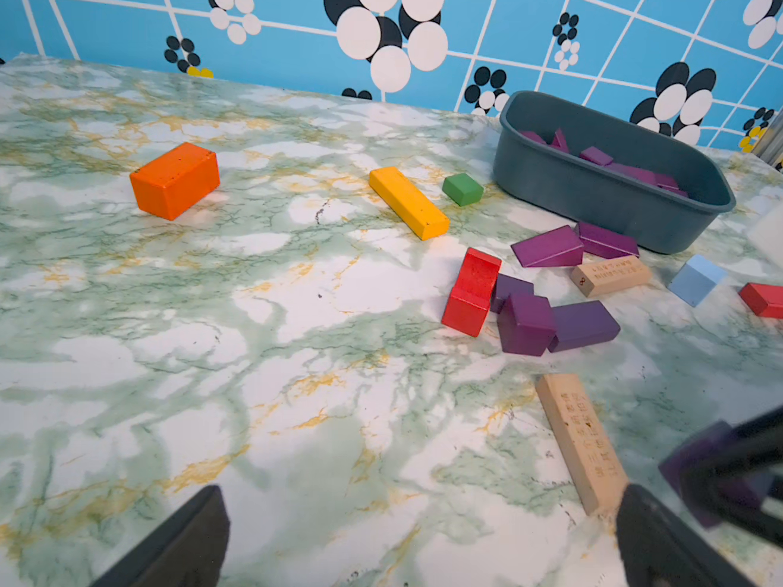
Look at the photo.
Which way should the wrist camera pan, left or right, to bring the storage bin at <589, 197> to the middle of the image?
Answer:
Right.
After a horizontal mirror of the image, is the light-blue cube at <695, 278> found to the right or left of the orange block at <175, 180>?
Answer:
Left.
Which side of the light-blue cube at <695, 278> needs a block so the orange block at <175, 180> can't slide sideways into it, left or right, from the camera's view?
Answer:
Left.
